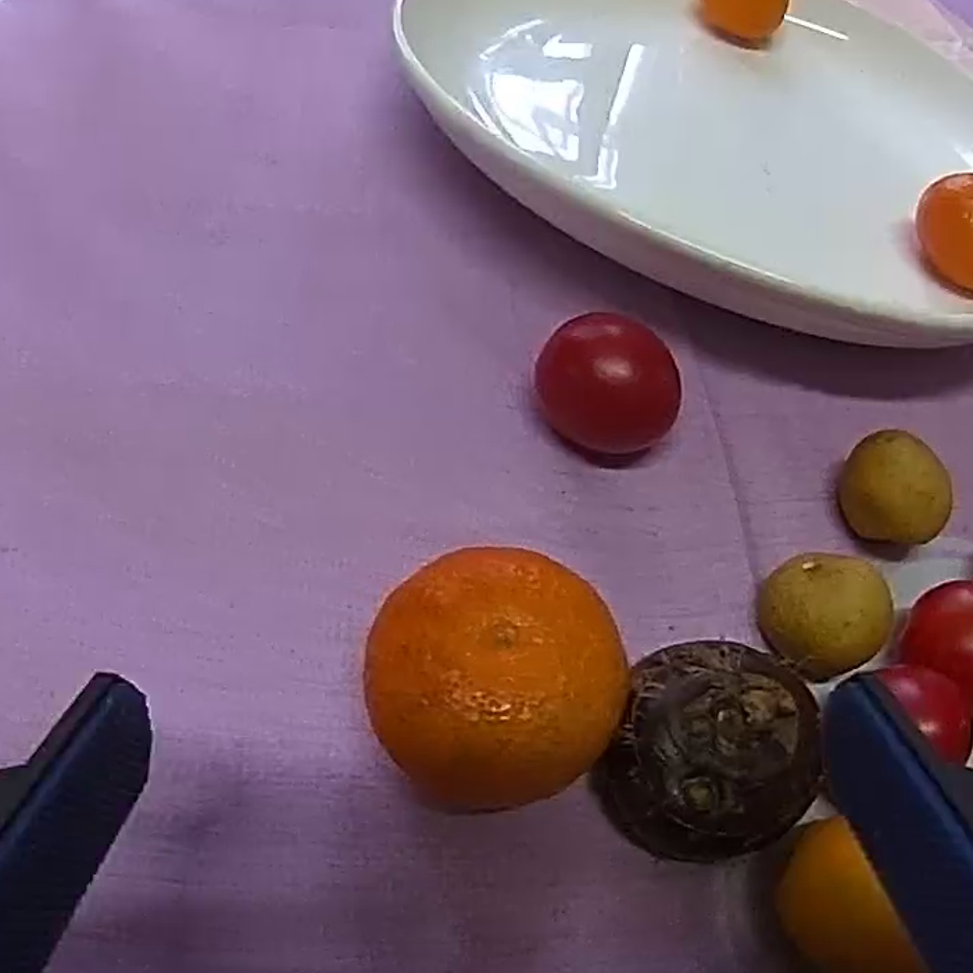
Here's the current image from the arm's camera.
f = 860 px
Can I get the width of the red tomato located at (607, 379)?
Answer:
about 3.2 centimeters
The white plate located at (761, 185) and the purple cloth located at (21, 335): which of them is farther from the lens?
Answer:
the white plate
